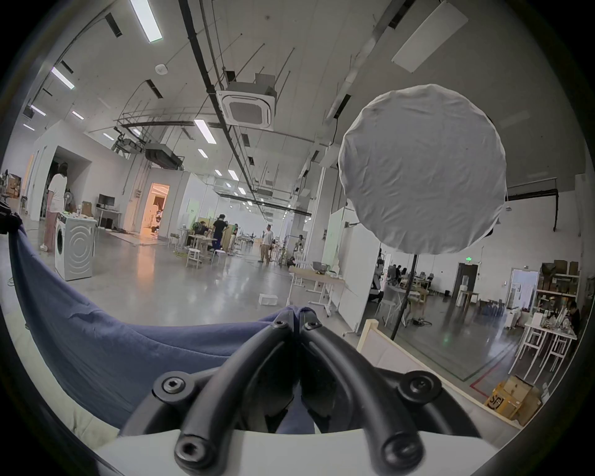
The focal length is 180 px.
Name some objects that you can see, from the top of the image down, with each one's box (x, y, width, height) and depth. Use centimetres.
ceiling air conditioner: [216, 81, 61, 49], 233.7 cm
ceiling air conditioner: [144, 143, 38, 27], 451.0 cm
white stool: [186, 248, 14, 21], 472.9 cm
wooden table: [286, 266, 59, 50], 309.9 cm

